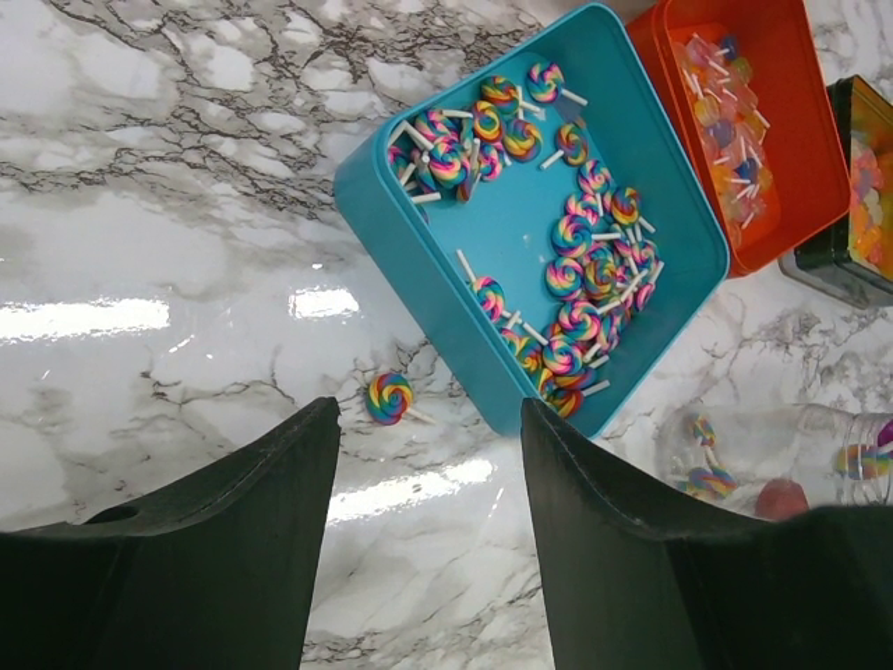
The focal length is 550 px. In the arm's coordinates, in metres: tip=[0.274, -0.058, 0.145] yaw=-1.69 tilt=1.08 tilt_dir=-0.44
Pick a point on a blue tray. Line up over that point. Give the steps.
Blue tray: pixel (504, 226)
Where the gripper would land: (300, 408)
Offset right in the image ≈ 0.117 m
Offset up in the image ≈ 0.107 m
Image right, in the arm's axes = (cos(yaw), sin(yaw)) = (cos(-1.69), sin(-1.69)) = (-0.119, -0.993)
Image up, in the arm's axes = (-sin(yaw), cos(yaw)) = (0.993, -0.119)
Move = offset right * image right + offset up * image up = 0.117 * (-0.119, -0.993) + 0.107 * (0.993, -0.119) = (0.092, -0.129) m
Goal = tip + move = (0.274, -0.058) + (0.092, -0.129) = (0.366, -0.187) m
Length of the move = sqrt(0.092^2 + (-0.129)^2) = 0.158 m
Lined up before moving (within 0.02 m)? 0.158 >= 0.02, so no
